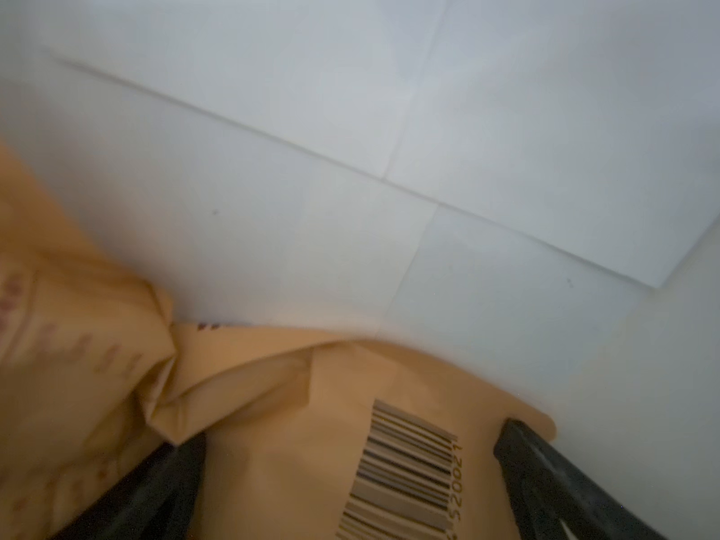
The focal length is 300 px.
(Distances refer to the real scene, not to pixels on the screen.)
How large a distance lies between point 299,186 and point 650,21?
0.230 ft

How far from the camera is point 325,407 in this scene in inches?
3.34

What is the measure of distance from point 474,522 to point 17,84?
14.7 cm

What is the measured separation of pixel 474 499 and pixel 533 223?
7.5 cm

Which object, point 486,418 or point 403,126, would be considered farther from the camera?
point 486,418

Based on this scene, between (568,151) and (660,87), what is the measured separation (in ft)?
0.058

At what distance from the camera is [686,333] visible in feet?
0.270

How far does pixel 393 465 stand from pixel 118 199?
0.095 meters

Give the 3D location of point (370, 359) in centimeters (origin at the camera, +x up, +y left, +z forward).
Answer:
(-2.4, -0.3, 8.8)

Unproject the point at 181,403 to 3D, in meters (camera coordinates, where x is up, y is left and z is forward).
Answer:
(-0.032, 0.046, 0.077)

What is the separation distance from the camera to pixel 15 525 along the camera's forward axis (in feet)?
0.184

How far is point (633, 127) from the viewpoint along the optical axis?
0.202ft

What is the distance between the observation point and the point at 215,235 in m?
0.072

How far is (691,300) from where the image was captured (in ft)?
0.257

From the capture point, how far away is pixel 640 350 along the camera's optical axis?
3.36 inches

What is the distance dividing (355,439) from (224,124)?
0.080 metres

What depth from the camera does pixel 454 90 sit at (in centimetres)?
5.8

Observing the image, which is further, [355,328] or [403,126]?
[355,328]

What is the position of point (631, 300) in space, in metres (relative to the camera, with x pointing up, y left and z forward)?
(-0.007, -0.068, 0.079)

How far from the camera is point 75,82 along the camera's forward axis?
0.058 m
